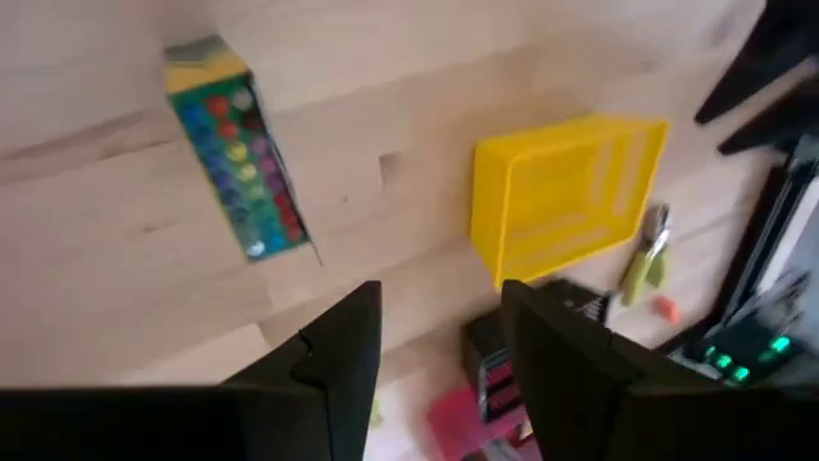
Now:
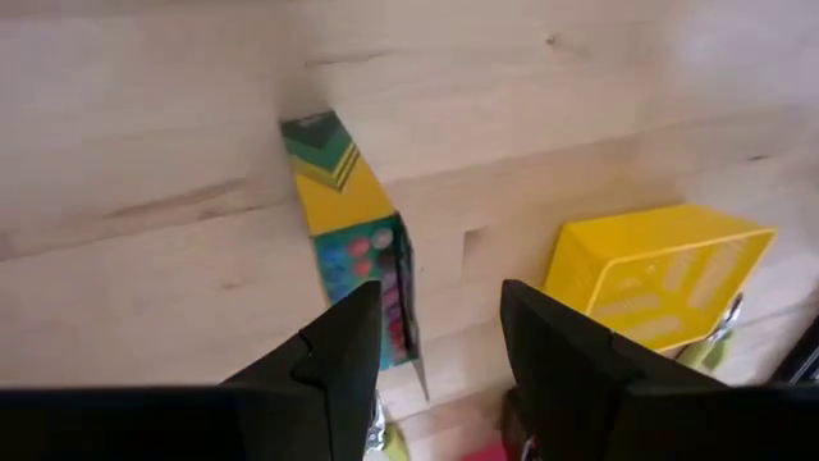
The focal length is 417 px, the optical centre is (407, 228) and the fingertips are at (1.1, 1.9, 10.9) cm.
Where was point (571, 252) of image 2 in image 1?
[487, 168]
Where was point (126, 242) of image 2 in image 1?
[28, 188]
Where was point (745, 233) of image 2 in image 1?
[639, 127]
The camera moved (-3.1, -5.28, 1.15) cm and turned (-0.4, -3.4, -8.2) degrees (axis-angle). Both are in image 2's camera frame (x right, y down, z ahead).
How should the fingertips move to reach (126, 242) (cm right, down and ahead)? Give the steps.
Same point in image 1: (28, 188)
Lens distortion: small
Corrected for the turn = (28, 188) rotated by (0.4, 3.4, 8.2) degrees = (80, 138)
Shift in y = 138 - 242 = -104 px
Pixels from centre = 138 - 228 = -90 px
Depth = (focal length · move down - pixels from centre · move ahead) / shift = (417 · (-5.28) - (-90) · 1.15) / (-104) = (-2201.76 - (-103.5)) / (-104) = -2098.26 / (-104) = 20.2 cm
Right of the camera ≈ -13.8 cm
Down from the camera ≈ 0.7 cm
From the fingertips = (right, down, depth) - fingertips = (-13.8, 0.7, 20.2) - (1.1, 1.9, 10.9) = (-14.9, -1.2, 9.3) cm
Between the fingers? no
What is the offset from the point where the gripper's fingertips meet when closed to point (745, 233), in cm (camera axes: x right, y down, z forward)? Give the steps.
Same point in image 1: (639, 127)
Lens distortion: small
Corrected for the turn = (639, 127) rotated by (0.4, 3.4, 8.2) degrees = (686, 157)
Shift in y = 157 - 233 = -76 px
Pixels from centre = 157 - 228 = -71 px
Depth = (focal length · move down - pixels from centre · move ahead) / shift = (417 · (-5.28) - (-71) · 1.15) / (-76) = (-2201.76 - (-81.65)) / (-76) = -2120.11 / (-76) = 27.9 cm
Right of the camera ≈ 22.9 cm
Down from the camera ≈ 0.3 cm
From the fingertips = (right, down, depth) - fingertips = (22.9, 0.3, 27.9) - (1.1, 1.9, 10.9) = (21.8, -1.6, 17.0) cm
Between the fingers? no
